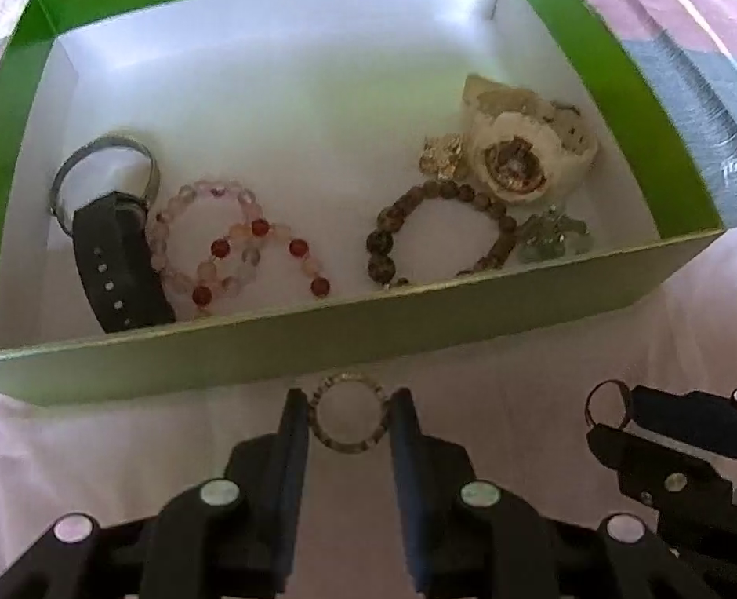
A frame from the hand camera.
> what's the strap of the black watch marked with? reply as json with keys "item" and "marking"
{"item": "black watch strap", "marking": "row of small holes"}
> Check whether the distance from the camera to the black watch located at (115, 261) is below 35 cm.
yes
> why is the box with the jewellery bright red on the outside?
it isn't red, it's green
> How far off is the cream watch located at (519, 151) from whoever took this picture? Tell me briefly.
18.9 cm from the camera.
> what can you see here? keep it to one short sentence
a green box with watches, beaded bracelets and a few small trinkets in it, plus two black grippers each holding a ring on a pale cloth.
